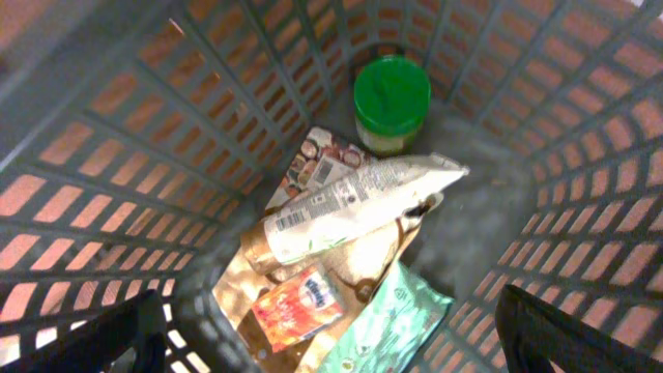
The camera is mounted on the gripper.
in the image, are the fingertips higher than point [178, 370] yes
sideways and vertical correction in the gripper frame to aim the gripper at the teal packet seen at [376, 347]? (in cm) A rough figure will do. right by 4 cm, down by 17 cm
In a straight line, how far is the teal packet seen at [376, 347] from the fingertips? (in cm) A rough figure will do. 21 cm
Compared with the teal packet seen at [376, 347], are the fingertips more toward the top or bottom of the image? top
